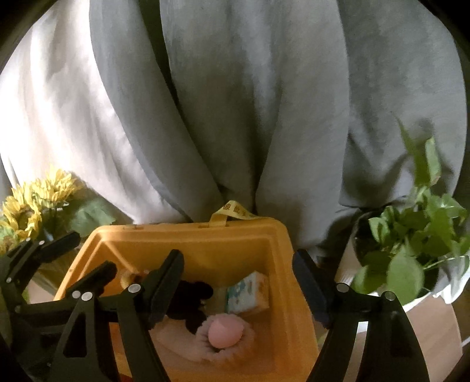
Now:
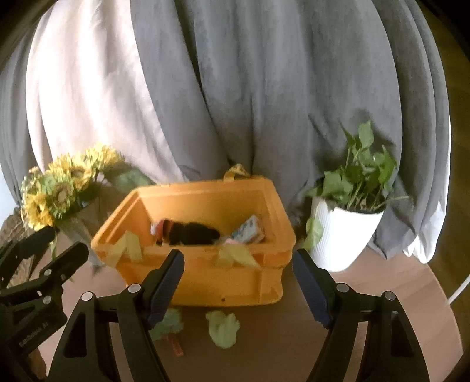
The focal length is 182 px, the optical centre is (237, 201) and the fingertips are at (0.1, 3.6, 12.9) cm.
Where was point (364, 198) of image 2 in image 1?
[415, 257]
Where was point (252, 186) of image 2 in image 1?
[253, 233]
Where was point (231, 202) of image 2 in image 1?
[223, 254]
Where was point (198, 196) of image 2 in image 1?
[176, 245]
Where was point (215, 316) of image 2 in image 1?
out of view
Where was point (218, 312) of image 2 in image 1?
out of view
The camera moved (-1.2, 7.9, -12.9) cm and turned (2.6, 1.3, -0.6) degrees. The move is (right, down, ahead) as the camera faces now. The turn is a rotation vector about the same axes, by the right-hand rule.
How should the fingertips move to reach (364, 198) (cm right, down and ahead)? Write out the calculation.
In image 1: (415, 257)
Lens distortion: too large to triangulate
Depth ≈ 25.8 cm
Right of the camera ≈ 22.0 cm
Down from the camera ≈ -0.5 cm
Offset = (right, down, depth) − fingertips = (22.0, -0.5, 25.8) − (0.1, 3.6, 12.9) = (21.9, -4.1, 12.9) cm
Would closing now pinch that exact spot? no
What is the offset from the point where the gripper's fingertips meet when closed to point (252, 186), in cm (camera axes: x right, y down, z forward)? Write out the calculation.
In image 1: (253, 233)
Lens distortion: small
Without the rotation = (253, 233) rotated by (-2.6, -1.3, 0.6) degrees = (249, 242)
Disparity in y = 242 − 186 = 56 px
Pixels from centre = 242 − 201 = 41 px
Depth = (focal length × move down − pixels from centre × move ahead) ÷ disparity = (182 × 7.9 − 41 × (-12.9)) ÷ 56 = (1437.8 − (-528.9)) ÷ 56 = 1966.7 ÷ 56 = 35.1 cm
Right of the camera = (x − centre x) × depth ÷ focal length = (252 − 237) × 35.1 ÷ 182 = 2.9 cm
Down from the camera = (y − centre y) × depth ÷ focal length = (186 − 201) × 35.1 ÷ 182 = -2.9 cm
Offset = (right, down, depth) − fingertips = (2.9, -2.9, 35.1) − (0.1, 3.6, 12.9) = (2.8, -6.5, 22.2) cm
Would closing now pinch that exact spot? no
